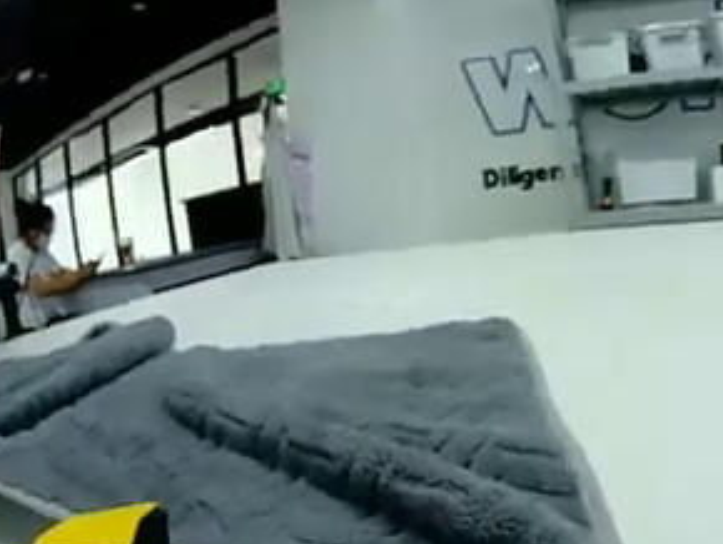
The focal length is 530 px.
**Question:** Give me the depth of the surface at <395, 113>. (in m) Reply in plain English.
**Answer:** Along the camera's viewing axis, the surface at <395, 113> is 2.787m out.

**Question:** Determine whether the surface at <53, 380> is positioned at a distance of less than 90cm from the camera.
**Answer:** Yes

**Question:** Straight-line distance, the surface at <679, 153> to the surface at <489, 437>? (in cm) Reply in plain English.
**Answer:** The straight-line distance between the surface at <679, 153> and the surface at <489, 437> is 260.4cm.

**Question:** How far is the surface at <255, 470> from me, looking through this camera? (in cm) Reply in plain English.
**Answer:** From where the picture was taken, the surface at <255, 470> is about 21.4cm away.

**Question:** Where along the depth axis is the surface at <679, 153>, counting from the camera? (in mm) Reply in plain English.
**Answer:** From the viewpoint of this photo, the surface at <679, 153> is 2221mm away.

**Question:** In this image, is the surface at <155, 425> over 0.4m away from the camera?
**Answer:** No

